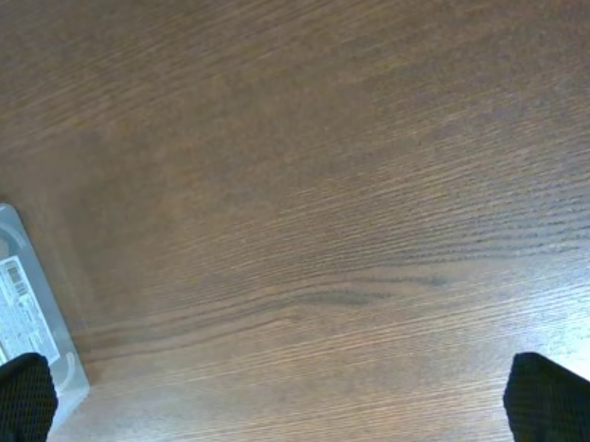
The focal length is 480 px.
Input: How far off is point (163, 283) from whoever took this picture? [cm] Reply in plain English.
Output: In camera coordinates, point (163, 283) has a depth of 34.0 centimeters.
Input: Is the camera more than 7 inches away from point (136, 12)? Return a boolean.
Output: true
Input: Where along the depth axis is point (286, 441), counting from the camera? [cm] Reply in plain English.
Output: Point (286, 441) lies at roughly 34.8 centimeters from the camera.
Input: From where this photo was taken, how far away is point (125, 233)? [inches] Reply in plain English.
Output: In this image, the depth of point (125, 233) is roughly 13.3 inches.
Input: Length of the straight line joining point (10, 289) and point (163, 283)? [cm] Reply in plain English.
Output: Between point (10, 289) and point (163, 283), the distance is 10.4 centimeters.
